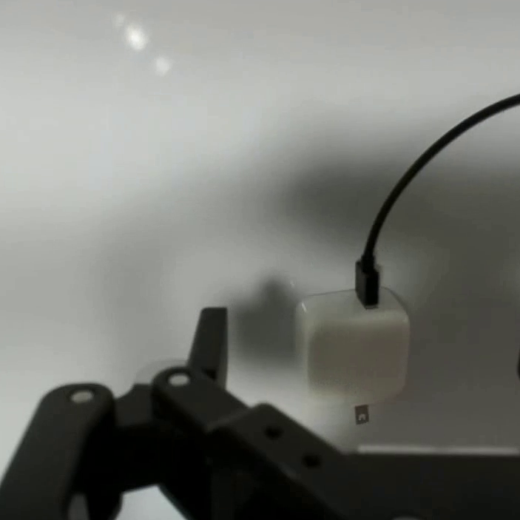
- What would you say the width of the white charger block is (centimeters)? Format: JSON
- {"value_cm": 4.7}
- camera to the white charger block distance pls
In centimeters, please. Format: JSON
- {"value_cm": 22.3}
